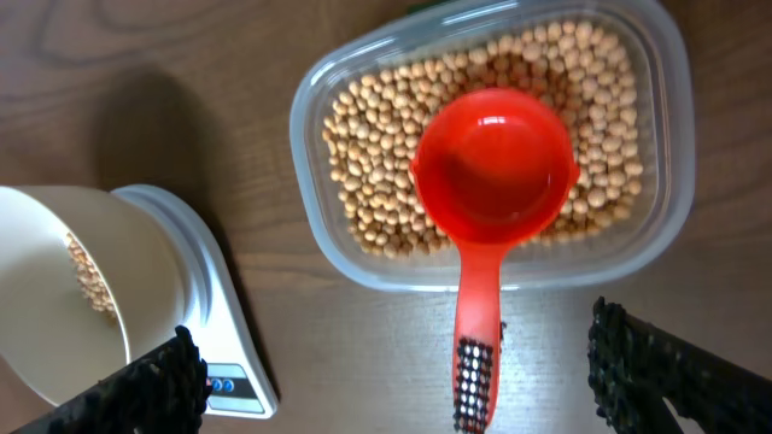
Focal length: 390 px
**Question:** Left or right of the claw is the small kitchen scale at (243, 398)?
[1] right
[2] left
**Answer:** 2

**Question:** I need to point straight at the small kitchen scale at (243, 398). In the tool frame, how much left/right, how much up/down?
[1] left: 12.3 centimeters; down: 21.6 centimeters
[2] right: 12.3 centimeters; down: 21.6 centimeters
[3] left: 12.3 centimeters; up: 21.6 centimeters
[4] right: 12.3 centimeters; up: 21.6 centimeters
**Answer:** 1

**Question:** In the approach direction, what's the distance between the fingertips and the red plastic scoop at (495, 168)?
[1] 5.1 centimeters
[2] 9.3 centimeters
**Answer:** 2

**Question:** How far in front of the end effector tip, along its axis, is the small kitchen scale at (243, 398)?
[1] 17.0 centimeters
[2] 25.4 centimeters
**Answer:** 1

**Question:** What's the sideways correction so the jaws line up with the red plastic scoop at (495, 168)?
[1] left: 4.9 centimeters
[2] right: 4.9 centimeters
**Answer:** 2

